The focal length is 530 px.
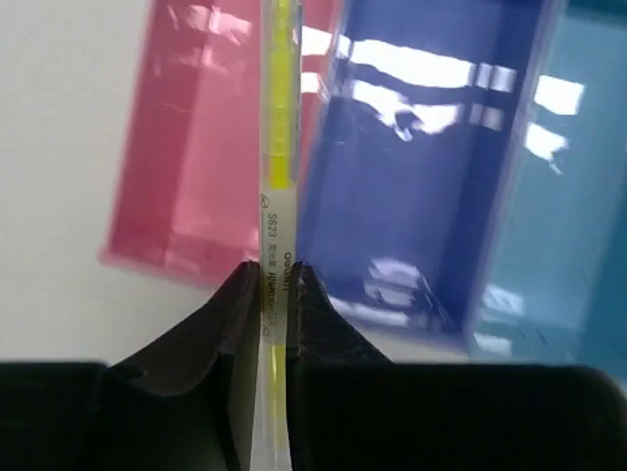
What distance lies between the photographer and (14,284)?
0.959 ft

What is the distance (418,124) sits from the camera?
0.868ft

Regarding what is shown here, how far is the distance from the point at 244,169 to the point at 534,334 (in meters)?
0.167

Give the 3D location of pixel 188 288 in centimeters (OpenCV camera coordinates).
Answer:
(-6.8, 2.8, 28.5)

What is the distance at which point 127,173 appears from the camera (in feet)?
0.712

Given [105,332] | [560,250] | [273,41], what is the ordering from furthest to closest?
[105,332] > [560,250] > [273,41]

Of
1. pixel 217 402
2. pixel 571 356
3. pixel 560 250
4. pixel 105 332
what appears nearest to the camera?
pixel 217 402

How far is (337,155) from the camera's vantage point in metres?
0.268

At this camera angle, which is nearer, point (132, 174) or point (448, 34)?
point (132, 174)

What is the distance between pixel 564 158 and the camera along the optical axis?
0.863 ft

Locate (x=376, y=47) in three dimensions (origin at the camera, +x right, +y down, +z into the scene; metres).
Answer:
(0.031, -0.094, 0.262)

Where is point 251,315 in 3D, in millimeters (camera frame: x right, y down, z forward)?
(-13, 16, 109)

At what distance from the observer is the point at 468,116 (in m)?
0.262

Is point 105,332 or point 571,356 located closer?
point 571,356

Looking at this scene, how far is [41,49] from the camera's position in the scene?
0.907 feet

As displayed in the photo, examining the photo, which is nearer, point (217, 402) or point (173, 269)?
point (217, 402)

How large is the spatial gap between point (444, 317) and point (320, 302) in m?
0.137

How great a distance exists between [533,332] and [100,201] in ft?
0.770

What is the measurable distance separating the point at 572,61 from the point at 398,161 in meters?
0.096

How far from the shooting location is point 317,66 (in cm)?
26.6

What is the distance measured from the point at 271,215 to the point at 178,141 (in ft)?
0.460

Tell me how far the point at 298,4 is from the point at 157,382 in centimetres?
9.3

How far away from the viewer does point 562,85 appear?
259 mm
